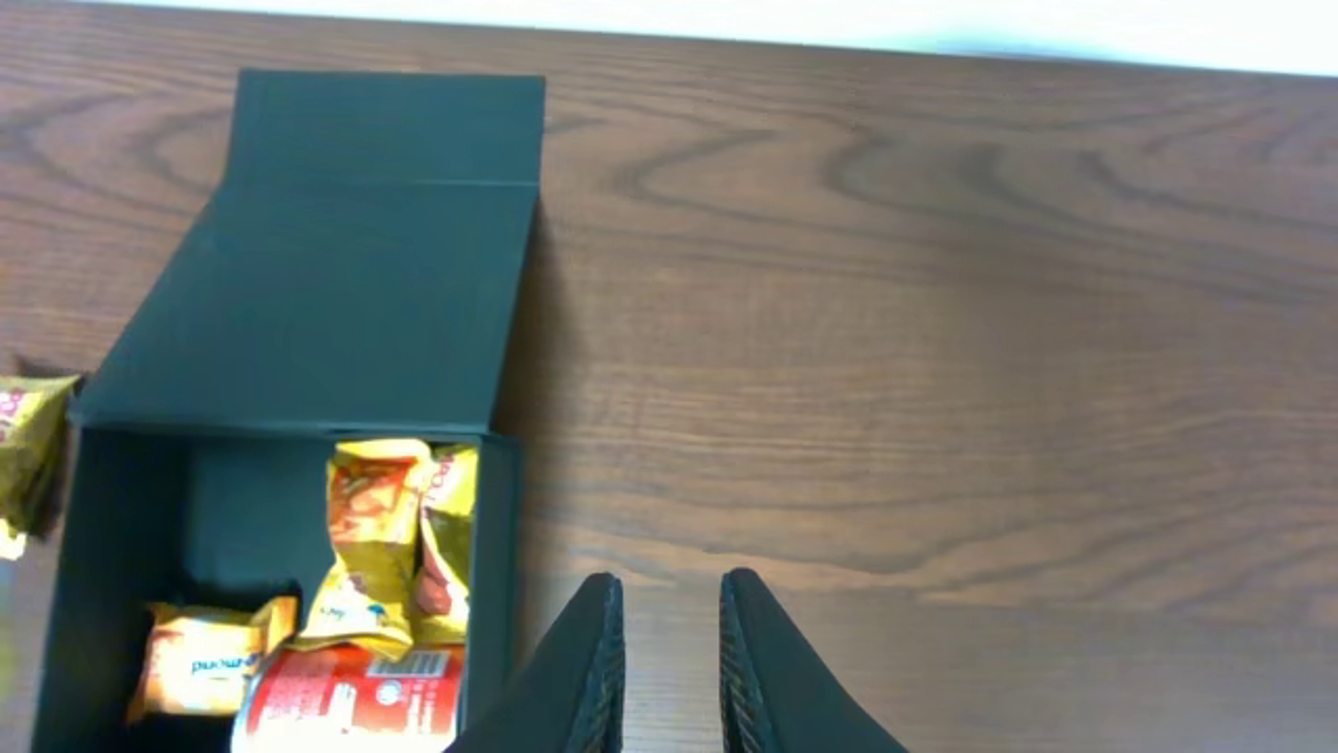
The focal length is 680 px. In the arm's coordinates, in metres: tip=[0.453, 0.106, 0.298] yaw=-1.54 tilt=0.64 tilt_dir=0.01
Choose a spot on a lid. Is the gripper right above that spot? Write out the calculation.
Lid: pixel (323, 321)
Where the gripper would land: (660, 544)
Gap right in the picture ≈ -0.178 m
Gap up in the picture ≈ 0.117 m
Picture right, in the arm's axes = (cos(yaw), sin(yaw)) = (cos(-1.54), sin(-1.54)) = (0.031, -1.000)
Picture up, in the arm's axes = (-sin(yaw), cos(yaw)) = (1.000, 0.031)
Move = gap right * picture right + gap up * picture up = -0.178 * (0.031, -1.000) + 0.117 * (1.000, 0.031) = (0.111, 0.182) m
New position = tip + move = (0.453, 0.106) + (0.111, 0.182) = (0.564, 0.288) m
Length of the move = sqrt(0.111^2 + 0.182^2) = 0.213 m
Lined up (within 0.02 m)? 0.213 >= 0.02, so no
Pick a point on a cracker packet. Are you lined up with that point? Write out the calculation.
Cracker packet: pixel (440, 613)
Where the gripper would land: (660, 544)
Gap right in the picture ≈ -0.114 m
Gap up in the picture ≈ -0.034 m
Picture right, in the arm's axes = (cos(yaw), sin(yaw)) = (cos(-1.54), sin(-1.54)) = (0.031, -1.000)
Picture up, in the arm's axes = (-sin(yaw), cos(yaw)) = (1.000, 0.031)
Move = gap right * picture right + gap up * picture up = -0.114 * (0.031, -1.000) + (-0.034) * (1.000, 0.031) = (-0.038, 0.113) m
New position = tip + move = (0.453, 0.106) + (-0.038, 0.113) = (0.415, 0.219) m
Length of the move = sqrt((-0.038)^2 + 0.113^2) = 0.119 m
Lined up (within 0.02 m)? 0.119 >= 0.02, so no
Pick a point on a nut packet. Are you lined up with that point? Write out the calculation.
Nut packet: pixel (212, 645)
Where the gripper would land: (660, 544)
Gap right in the picture ≈ -0.236 m
Gap up in the picture ≈ -0.052 m
Picture right, in the arm's axes = (cos(yaw), sin(yaw)) = (cos(-1.54), sin(-1.54)) = (0.031, -1.000)
Picture up, in the arm's axes = (-sin(yaw), cos(yaw)) = (1.000, 0.031)
Move = gap right * picture right + gap up * picture up = -0.236 * (0.031, -1.000) + (-0.052) * (1.000, 0.031) = (-0.059, 0.234) m
New position = tip + move = (0.453, 0.106) + (-0.059, 0.234) = (0.394, 0.340) m
Length of the move = sqrt((-0.059)^2 + 0.234^2) = 0.241 m
Lined up (within 0.02 m)? 0.241 >= 0.02, so no
